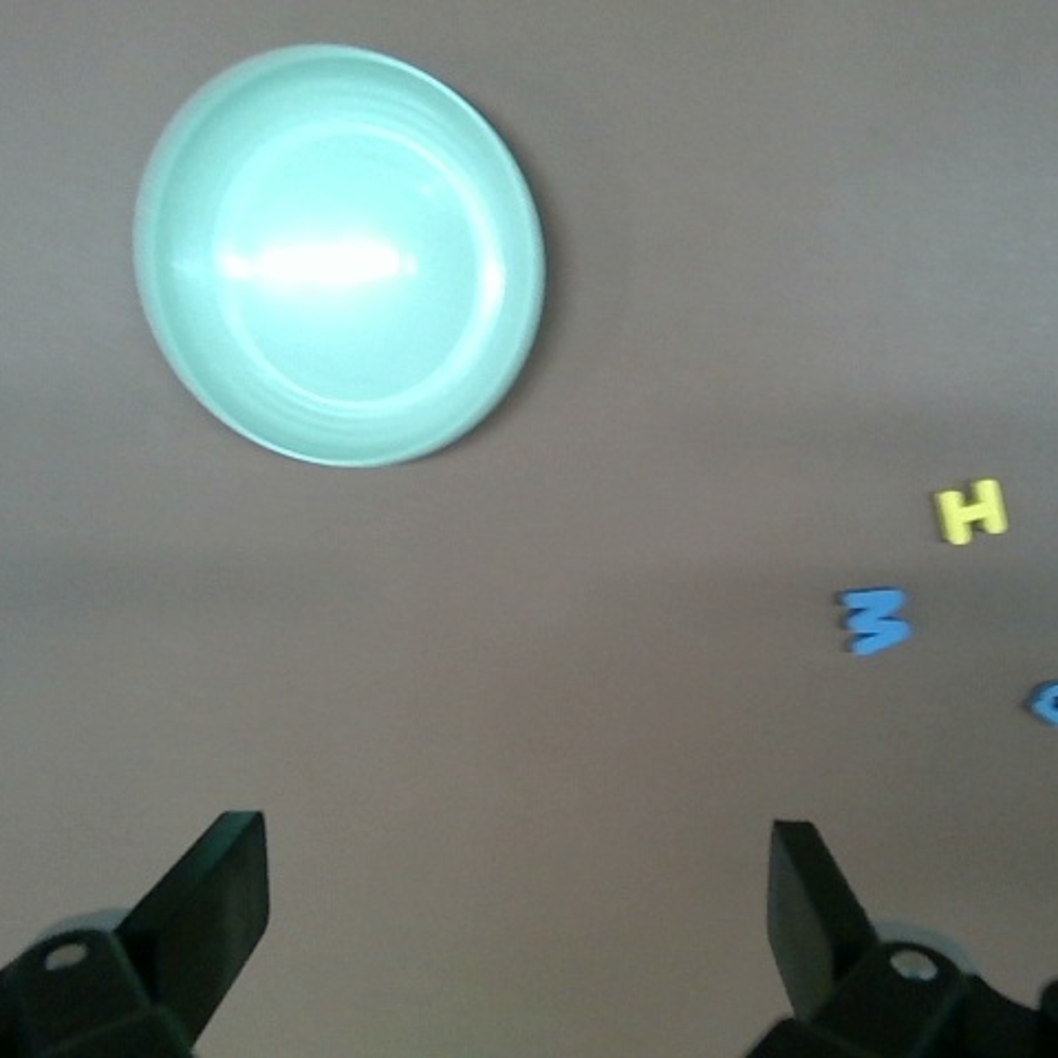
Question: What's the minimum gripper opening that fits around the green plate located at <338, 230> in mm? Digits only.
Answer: 202

